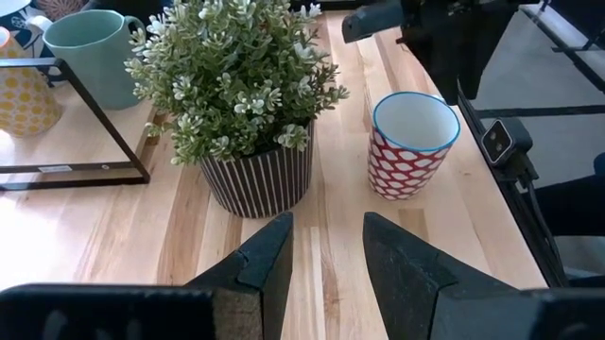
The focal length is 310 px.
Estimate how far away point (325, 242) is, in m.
0.34
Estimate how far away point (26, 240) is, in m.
0.35
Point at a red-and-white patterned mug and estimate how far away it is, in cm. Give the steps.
Pixel: (414, 132)
Opposite edges: (405, 198), (420, 93)
Size in pixels = √((420 − 405)² + (198 − 93)²) = 106 px
Physical size ≈ 11.9 cm
Depth = focal length × physical size / size in pixels = 310 × 11.9 / 106 = 34.8 cm
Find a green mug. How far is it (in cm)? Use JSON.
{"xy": [99, 58], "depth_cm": 34.9}
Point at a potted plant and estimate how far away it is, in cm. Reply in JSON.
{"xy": [230, 69], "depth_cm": 22.2}
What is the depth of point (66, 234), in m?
0.35
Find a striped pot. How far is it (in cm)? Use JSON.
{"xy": [259, 183], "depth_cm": 30.0}
